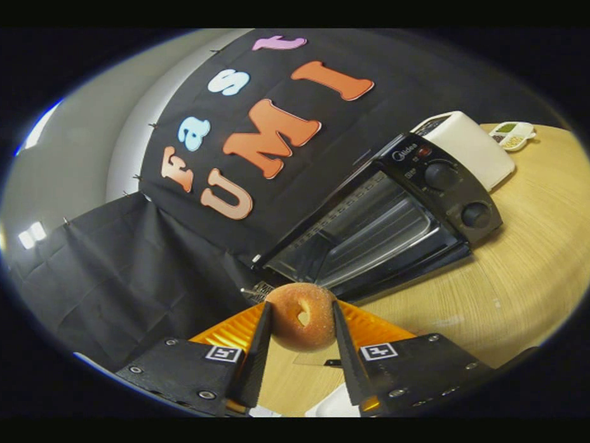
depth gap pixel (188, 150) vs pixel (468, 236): 28.5in
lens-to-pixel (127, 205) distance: 43.0in
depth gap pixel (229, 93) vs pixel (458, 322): 22.3in
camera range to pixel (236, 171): 35.2in
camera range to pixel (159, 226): 45.9in
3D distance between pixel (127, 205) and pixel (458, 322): 65.5in
